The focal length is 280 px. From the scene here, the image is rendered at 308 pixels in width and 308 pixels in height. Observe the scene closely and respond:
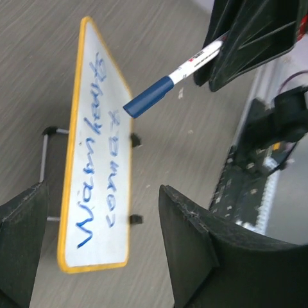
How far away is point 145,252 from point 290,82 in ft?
2.032

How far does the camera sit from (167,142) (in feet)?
1.834

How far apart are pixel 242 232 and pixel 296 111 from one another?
1.707 ft

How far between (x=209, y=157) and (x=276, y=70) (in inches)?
14.55

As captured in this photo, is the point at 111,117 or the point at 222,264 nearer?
the point at 222,264

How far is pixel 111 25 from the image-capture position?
0.585 meters

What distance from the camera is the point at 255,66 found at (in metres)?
0.248

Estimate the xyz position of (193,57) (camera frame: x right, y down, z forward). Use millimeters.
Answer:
(29, -73, 218)

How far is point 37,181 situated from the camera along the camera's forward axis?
0.416 metres

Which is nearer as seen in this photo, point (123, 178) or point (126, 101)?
point (123, 178)

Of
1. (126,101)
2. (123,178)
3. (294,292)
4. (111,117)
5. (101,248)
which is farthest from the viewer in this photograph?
(126,101)

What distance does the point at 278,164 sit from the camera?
0.661 m

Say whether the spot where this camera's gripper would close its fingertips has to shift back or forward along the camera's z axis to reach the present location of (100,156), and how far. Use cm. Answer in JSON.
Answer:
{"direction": "forward", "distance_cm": 19.8}

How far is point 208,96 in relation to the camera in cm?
65.0

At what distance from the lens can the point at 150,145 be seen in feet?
1.767

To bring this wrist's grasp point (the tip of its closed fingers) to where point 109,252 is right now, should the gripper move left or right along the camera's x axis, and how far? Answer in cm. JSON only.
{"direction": "left", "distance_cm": 3.0}

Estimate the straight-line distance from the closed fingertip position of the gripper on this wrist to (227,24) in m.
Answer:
0.173

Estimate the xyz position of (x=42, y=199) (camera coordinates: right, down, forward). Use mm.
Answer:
(-53, 22, 126)

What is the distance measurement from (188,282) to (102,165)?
0.265 metres

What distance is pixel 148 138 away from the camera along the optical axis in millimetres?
540

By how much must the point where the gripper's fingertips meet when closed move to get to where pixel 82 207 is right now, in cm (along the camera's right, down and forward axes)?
(-4.8, 3.8, 13.8)

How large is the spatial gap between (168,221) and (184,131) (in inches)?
18.52

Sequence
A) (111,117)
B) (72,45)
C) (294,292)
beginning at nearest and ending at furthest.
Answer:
(294,292)
(111,117)
(72,45)

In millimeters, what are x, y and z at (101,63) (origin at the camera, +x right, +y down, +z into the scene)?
(-72, -122, 369)

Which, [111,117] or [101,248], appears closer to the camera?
[101,248]

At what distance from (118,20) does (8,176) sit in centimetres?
40.9

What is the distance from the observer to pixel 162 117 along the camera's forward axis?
573 millimetres
